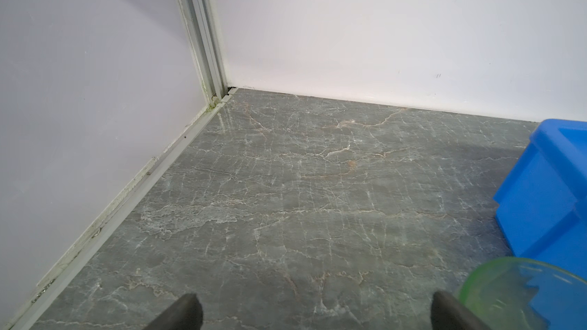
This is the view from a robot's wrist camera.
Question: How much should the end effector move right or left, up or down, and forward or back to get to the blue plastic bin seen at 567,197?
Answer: Right by 17.4 centimeters, then up by 0.4 centimeters, then forward by 7.0 centimeters.

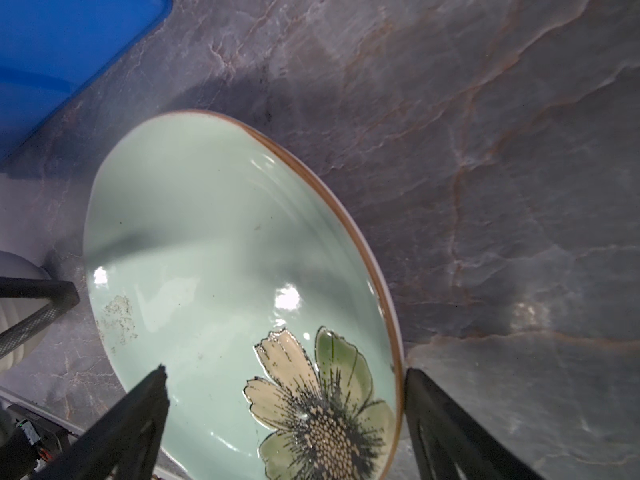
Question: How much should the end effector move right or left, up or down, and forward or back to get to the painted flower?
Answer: Right by 2.1 centimeters, then down by 4.8 centimeters, then forward by 0.8 centimeters.

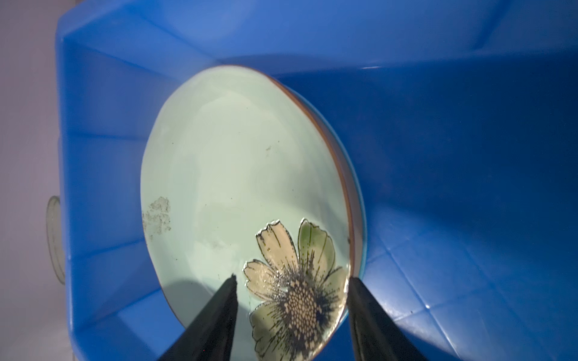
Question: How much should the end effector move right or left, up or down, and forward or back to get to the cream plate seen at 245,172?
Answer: Left by 3.2 centimeters, then up by 2.3 centimeters, then forward by 6.9 centimeters.

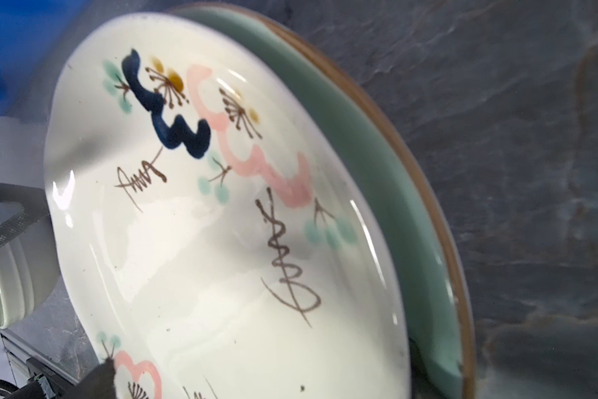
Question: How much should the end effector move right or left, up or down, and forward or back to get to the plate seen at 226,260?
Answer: Left by 1.0 centimeters, then up by 0.3 centimeters, then forward by 5.0 centimeters.

